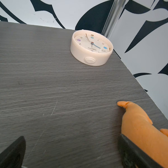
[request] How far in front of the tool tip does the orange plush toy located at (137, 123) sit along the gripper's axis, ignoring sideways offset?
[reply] 31 mm
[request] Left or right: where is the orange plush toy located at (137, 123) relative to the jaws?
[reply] Right
